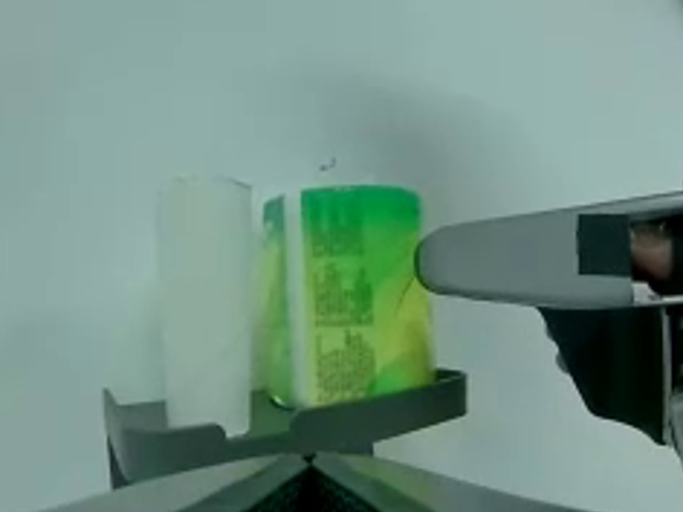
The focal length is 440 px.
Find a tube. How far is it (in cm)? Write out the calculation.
Pixel: (209, 302)
Endpoints: (160, 303), (256, 303)
Size in pixels = 256 - 160 = 96 px
True size ≈ 3.7 cm
Depth = focal length * true size / size in pixels = 440 * 3.7 / 96 = 17.0 cm
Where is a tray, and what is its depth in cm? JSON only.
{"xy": [374, 412], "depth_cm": 17.1}
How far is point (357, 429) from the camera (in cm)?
16.5
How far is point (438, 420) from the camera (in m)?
0.19
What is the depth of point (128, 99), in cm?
23.8
